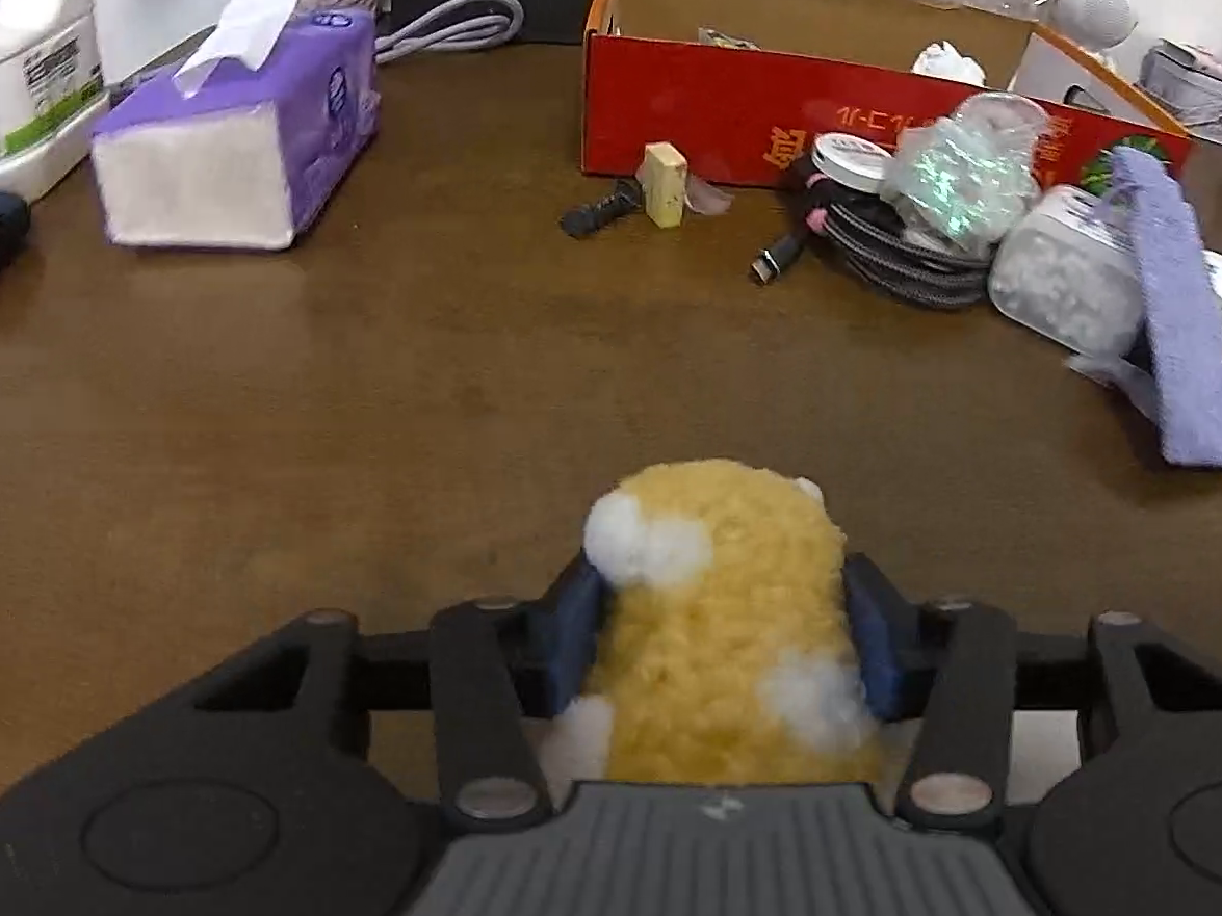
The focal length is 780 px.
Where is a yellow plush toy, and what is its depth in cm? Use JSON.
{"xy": [724, 619], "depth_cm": 11.8}
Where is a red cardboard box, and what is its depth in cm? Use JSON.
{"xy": [834, 121], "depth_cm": 34.7}
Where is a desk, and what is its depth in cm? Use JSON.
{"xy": [313, 391], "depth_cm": 22.6}
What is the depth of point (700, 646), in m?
0.114
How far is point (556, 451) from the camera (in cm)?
22.2
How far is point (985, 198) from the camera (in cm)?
29.3
